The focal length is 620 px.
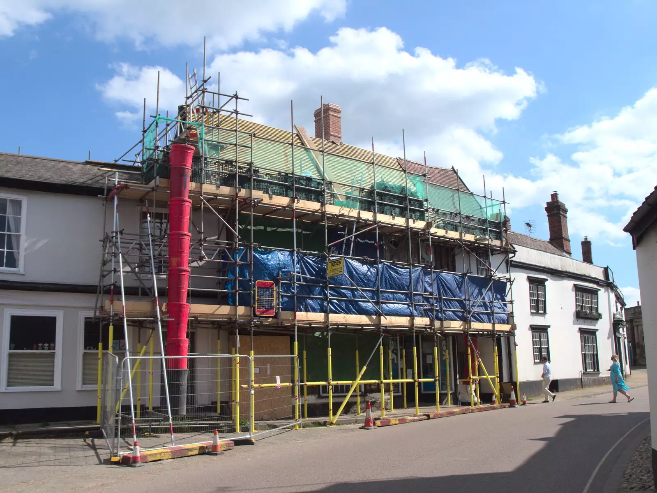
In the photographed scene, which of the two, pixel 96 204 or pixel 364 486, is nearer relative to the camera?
pixel 364 486

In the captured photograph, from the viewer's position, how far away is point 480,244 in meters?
23.0

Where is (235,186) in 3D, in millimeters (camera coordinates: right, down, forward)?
(-2458, -1571, 16359)

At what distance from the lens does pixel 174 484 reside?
29.9 ft

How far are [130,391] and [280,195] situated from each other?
8468 mm

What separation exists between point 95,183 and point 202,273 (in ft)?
12.0

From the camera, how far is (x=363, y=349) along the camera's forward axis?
809 inches

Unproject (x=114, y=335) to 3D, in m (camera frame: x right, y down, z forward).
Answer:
(-5.52, 2.30, 16.05)

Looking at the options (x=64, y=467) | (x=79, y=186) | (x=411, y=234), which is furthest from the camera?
(x=411, y=234)

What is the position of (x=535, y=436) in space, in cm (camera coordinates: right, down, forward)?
(444, 407, 1330)

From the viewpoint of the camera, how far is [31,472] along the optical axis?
10.4 m

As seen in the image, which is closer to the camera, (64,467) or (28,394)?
(64,467)

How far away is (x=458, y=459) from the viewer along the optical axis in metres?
10.7

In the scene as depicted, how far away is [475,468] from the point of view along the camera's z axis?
32.4 feet

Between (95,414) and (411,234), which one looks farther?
(411,234)

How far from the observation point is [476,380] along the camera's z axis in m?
21.7

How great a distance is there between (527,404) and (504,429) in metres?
8.18

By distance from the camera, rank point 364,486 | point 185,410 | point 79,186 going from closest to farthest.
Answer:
point 364,486 < point 185,410 < point 79,186

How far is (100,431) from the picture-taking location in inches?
554

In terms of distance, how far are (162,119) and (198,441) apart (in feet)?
27.0

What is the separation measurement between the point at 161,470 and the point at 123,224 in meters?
7.99

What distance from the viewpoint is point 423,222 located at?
2059 cm

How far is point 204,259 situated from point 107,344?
3373 mm
